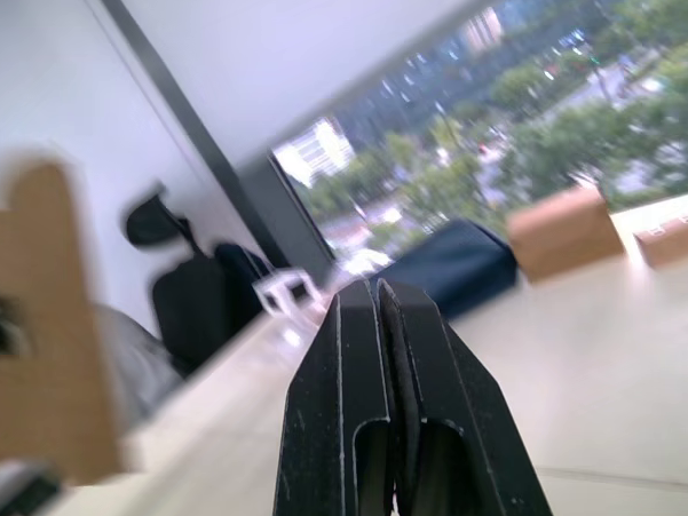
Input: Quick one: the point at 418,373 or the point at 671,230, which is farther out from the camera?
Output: the point at 671,230
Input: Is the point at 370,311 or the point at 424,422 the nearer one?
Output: the point at 424,422
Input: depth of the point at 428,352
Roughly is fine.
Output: roughly 7 centimetres
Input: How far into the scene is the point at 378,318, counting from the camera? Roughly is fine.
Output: roughly 8 centimetres
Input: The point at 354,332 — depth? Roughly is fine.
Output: roughly 8 centimetres
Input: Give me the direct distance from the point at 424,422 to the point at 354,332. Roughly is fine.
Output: roughly 2 centimetres
